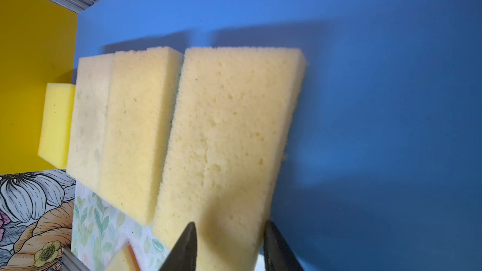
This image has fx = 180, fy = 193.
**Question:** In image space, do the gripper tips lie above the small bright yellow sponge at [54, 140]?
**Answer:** No.

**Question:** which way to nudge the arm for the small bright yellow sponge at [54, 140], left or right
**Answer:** left

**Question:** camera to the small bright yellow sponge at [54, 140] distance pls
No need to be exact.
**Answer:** Depth: 0.20 m.

